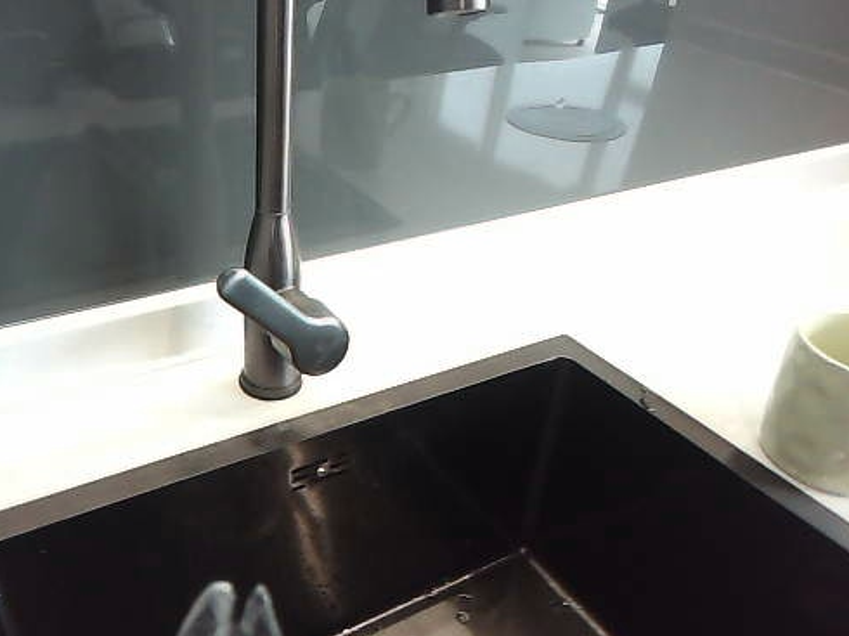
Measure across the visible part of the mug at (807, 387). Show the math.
Physical span ≈ 10.5 cm
Opposite edges: (807, 323), (807, 482)
Span in the image = 482 − 323 = 159 px
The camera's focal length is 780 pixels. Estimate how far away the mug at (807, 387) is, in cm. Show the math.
Distance from the camera = focal length × physical span / span in the image = 780 × 10.5 / 159 = 51.5 cm
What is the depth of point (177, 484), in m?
0.490
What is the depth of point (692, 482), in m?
0.542
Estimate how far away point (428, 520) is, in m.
0.636
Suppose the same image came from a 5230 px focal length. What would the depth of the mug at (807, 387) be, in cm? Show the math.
Distance from the camera = focal length × physical span / span in the image = 5230 × 10.5 / 159 = 345.4 cm
